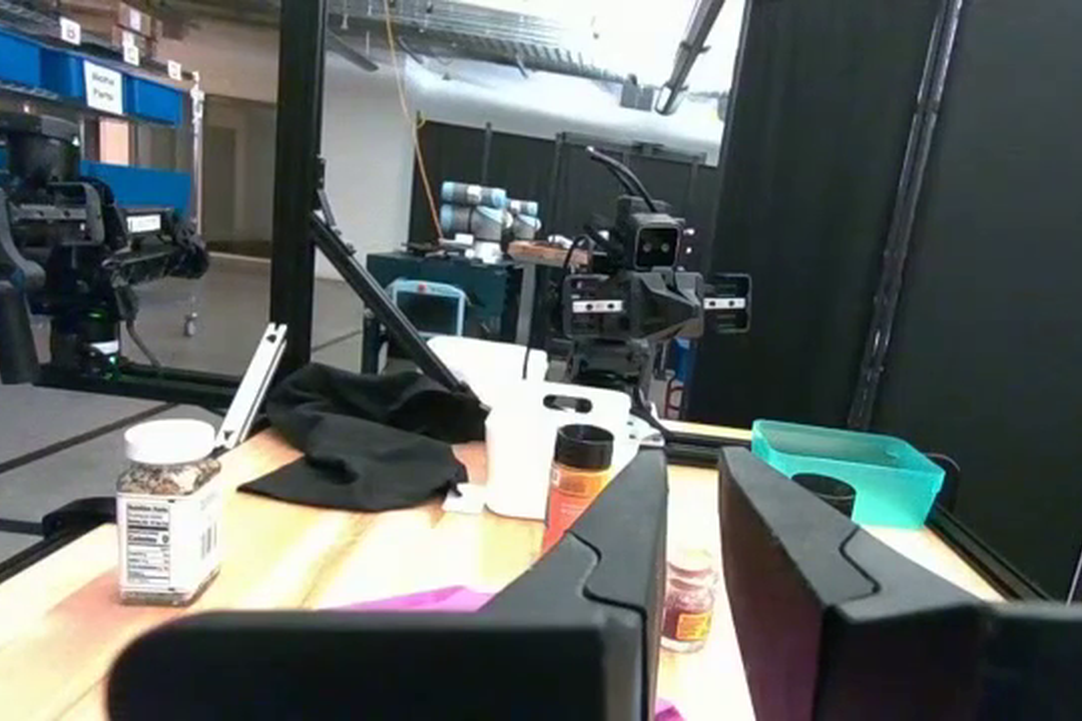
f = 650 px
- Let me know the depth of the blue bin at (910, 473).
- approx. 65.6 cm
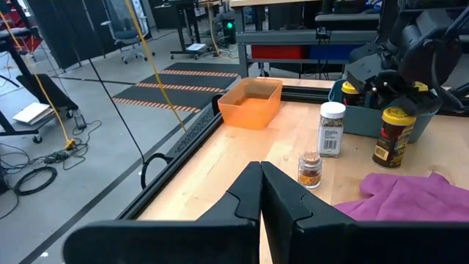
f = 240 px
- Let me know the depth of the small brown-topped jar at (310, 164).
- approx. 40.1 cm
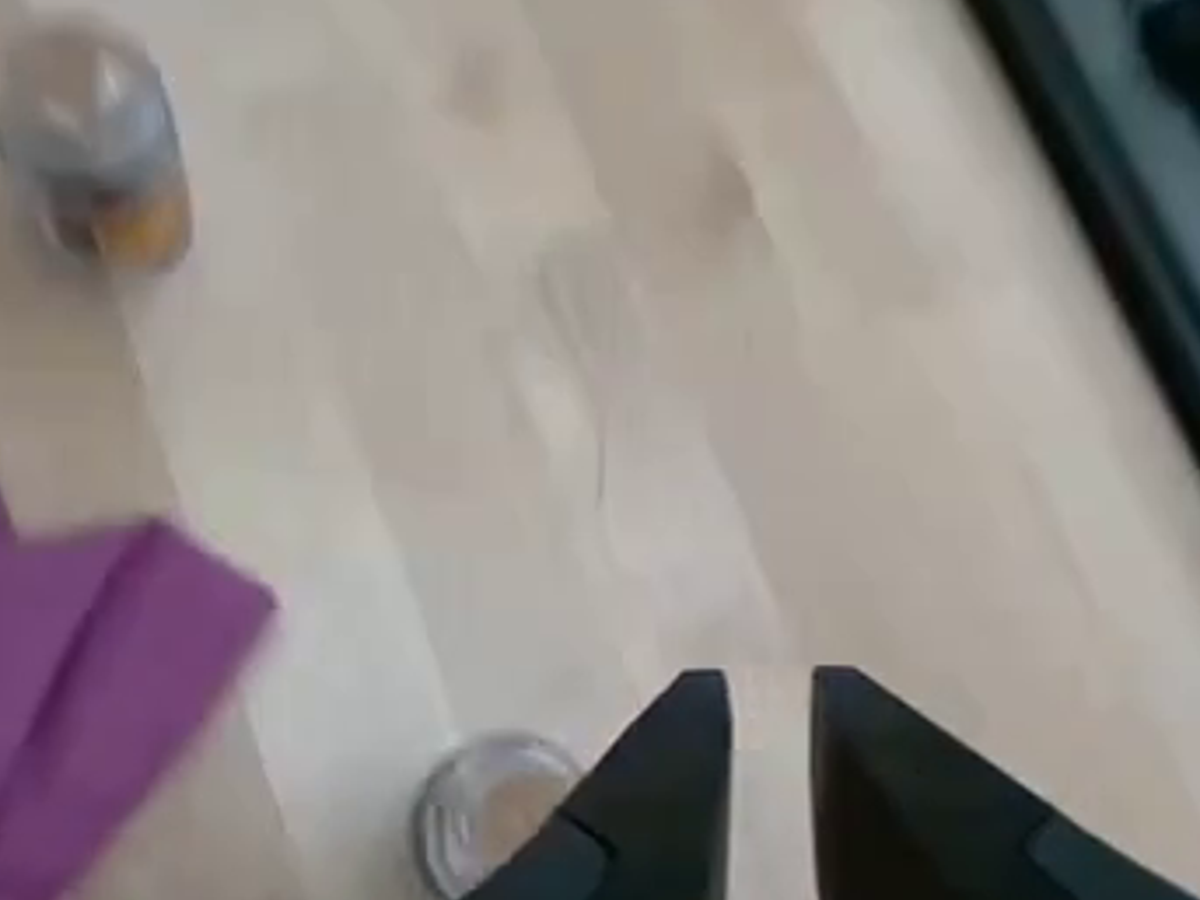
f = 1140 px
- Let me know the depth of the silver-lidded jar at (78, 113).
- approx. 24.7 cm
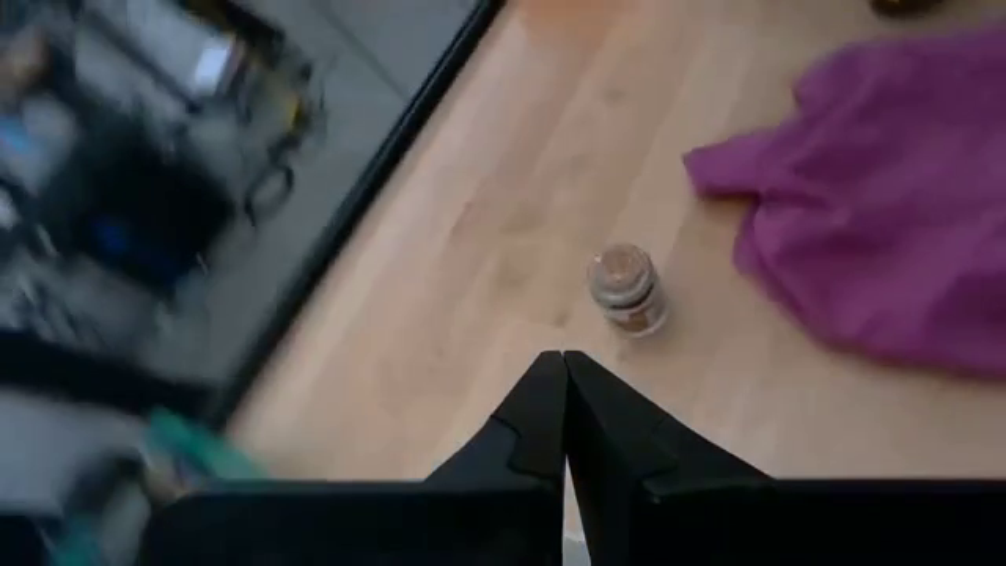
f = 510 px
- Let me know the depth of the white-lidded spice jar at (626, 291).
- approx. 28.8 cm
